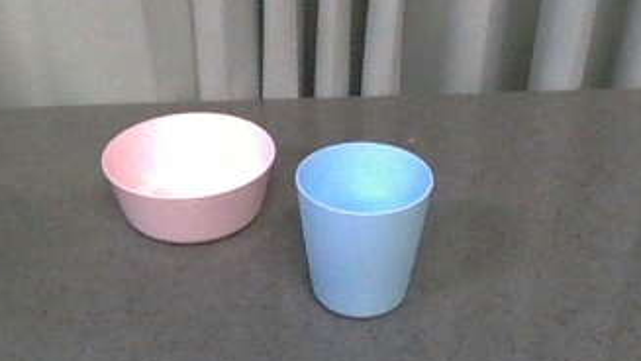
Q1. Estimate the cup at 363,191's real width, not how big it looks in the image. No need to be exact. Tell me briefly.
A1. Around 66mm, I'd say.

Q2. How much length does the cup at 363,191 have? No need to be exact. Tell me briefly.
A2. About 102mm, I think.

